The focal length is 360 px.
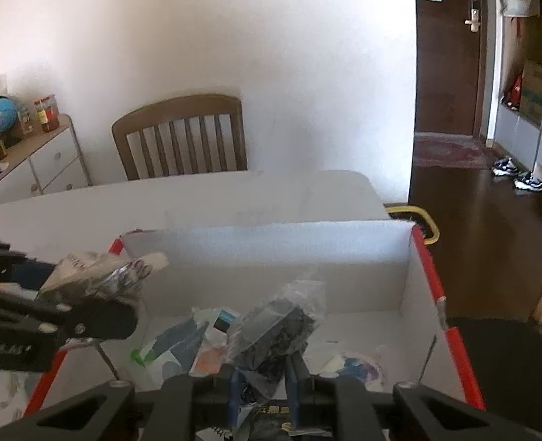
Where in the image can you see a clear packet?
(278,326)

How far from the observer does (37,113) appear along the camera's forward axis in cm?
117.9

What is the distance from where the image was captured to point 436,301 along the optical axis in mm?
237

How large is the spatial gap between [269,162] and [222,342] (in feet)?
3.684

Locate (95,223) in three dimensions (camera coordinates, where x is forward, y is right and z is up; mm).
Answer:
(590, -304, 2)

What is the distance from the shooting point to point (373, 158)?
4.360 feet

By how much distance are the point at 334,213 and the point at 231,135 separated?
0.821 m

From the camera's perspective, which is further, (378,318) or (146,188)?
(146,188)

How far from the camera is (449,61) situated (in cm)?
250.3

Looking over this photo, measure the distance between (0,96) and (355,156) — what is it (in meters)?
1.455

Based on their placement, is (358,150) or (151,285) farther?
(358,150)

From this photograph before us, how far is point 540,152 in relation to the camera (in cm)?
195.3

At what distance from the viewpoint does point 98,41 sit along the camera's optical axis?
3.670ft

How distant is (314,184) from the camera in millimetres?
614

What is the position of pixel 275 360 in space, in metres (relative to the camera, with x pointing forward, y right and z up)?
(0.129, 0.002, -0.051)

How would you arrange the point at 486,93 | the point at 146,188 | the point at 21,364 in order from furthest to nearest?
1. the point at 486,93
2. the point at 146,188
3. the point at 21,364

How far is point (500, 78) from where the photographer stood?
2.321 m

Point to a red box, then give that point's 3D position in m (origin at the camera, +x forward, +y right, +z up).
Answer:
[421, 252], at (0.283, 0.123, -0.023)

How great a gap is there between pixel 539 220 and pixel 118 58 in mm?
2278
